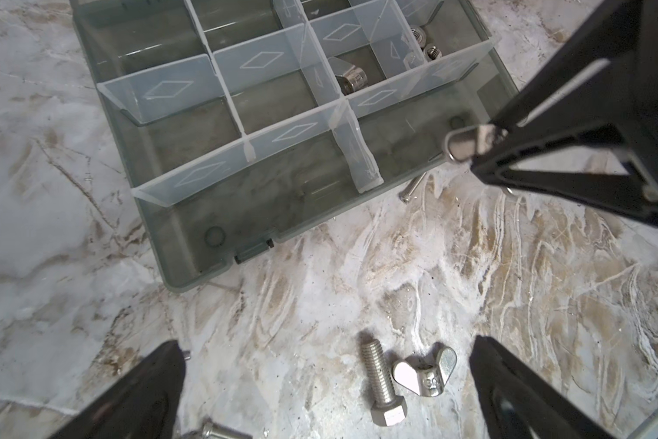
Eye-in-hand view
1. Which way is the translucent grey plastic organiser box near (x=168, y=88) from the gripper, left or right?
Measured against the claw, the translucent grey plastic organiser box near (x=168, y=88) lies left.
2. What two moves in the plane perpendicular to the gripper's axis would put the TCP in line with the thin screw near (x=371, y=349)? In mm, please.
The in-plane displacement from the gripper axis to the thin screw near (x=371, y=349) amounts to 32 mm to the right and 110 mm down.
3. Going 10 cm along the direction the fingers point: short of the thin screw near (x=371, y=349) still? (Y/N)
N
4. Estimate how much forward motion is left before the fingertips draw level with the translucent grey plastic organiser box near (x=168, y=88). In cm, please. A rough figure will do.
Depth-wise, along the approach, the translucent grey plastic organiser box near (x=168, y=88) lies in front of the fingers by 16 cm.
